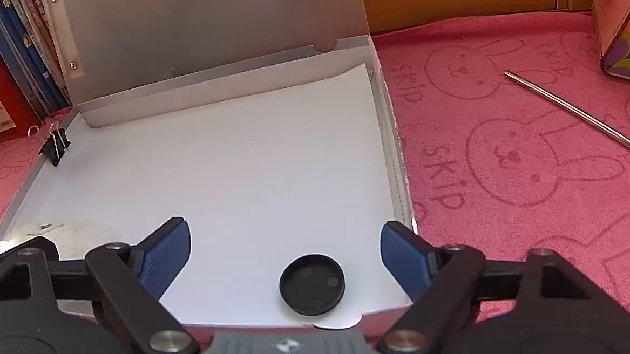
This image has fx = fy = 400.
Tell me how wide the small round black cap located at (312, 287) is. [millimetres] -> I'd put it at 33 mm.
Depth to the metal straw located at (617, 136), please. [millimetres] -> About 203 mm.
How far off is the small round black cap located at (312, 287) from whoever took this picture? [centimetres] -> Depth: 19.1 cm.
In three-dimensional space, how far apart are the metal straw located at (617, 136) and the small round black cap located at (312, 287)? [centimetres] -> Somewhere around 22.1 cm.
